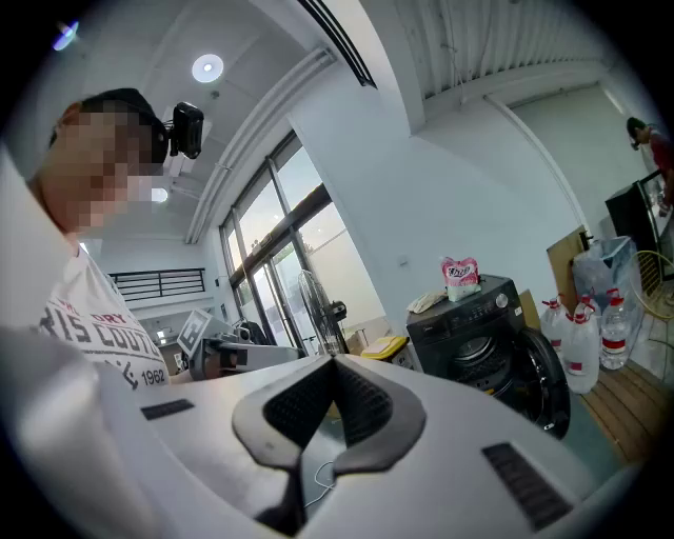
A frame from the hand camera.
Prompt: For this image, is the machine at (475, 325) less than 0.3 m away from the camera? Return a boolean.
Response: false

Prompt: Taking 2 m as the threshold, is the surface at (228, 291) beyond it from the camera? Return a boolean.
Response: true

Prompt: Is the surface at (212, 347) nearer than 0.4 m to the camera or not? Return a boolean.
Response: true

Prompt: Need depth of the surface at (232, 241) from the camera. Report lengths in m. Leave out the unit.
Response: 3.6

